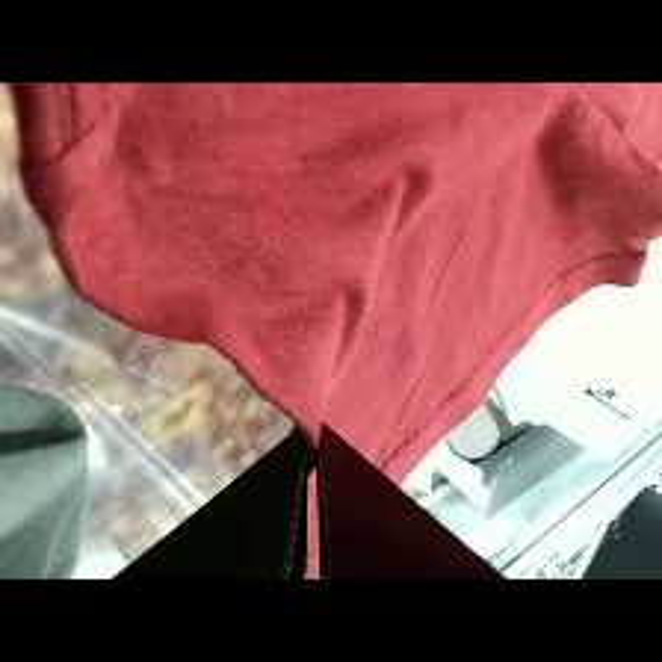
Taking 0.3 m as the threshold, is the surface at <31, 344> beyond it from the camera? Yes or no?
No
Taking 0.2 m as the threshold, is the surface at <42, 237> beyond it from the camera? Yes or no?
No
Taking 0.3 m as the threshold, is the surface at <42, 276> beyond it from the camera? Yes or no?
No
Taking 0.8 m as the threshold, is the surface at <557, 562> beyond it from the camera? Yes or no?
No
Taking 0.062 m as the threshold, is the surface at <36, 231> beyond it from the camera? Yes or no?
Yes
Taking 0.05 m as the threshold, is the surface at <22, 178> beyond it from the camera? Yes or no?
Yes
